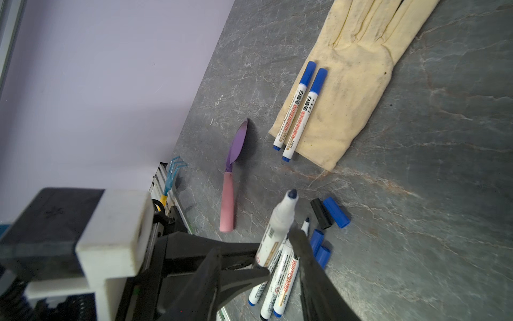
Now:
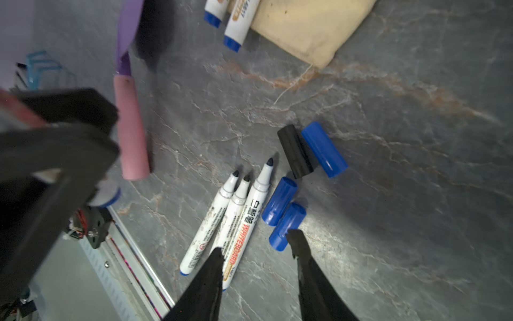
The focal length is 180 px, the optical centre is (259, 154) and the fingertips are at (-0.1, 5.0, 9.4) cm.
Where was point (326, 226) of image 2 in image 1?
[344, 262]
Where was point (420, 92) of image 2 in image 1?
[380, 182]
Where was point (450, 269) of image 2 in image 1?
[423, 290]
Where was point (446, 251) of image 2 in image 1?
[417, 277]
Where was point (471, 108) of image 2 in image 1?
[406, 190]
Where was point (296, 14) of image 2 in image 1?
[316, 146]
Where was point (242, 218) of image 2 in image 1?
[292, 256]
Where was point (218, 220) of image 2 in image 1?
[276, 258]
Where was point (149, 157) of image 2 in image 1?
[234, 219]
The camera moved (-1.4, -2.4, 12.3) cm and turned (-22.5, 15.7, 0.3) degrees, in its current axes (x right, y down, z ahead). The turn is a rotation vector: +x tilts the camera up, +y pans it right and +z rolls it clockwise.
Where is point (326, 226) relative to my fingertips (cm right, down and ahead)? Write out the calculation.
Match in image 1: (344, 262)
Lens distortion: small, but non-square pixels can throw off triangulation
Estimated depth ≈ 12.8 cm
Right of the camera ≈ 4.8 cm
Down from the camera ≈ 4.8 cm
From the fingertips = (right, down, depth) − fingertips = (4.8, 4.8, 12.8) − (-0.1, 5.0, 9.4) = (4.9, -0.2, 3.4) cm
Between the fingers? no
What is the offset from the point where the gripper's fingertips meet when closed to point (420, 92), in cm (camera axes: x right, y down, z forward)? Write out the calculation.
Match in image 1: (380, 182)
Lens distortion: small
Without the rotation = (380, 182) rotated by (22.5, -15.7, -0.3) degrees = (319, 110)
Shift in x = 319 − 420 = -101 px
Pixels from centre = 319 − 259 = 60 px
Depth = (focal length × move right − pixels from centre × move ahead) ÷ shift = (180 × (-1.4) − 60 × 12.3) ÷ (-101) = (-252 − 738) ÷ (-101) = -990 ÷ (-101) = 9.8 cm
Right of the camera ≈ 8.7 cm
Down from the camera ≈ -3.1 cm
From the fingertips = (right, down, depth) − fingertips = (8.7, -3.1, 9.8) − (-0.1, 5.0, 9.4) = (8.8, -8.1, 0.4) cm
Between the fingers? no
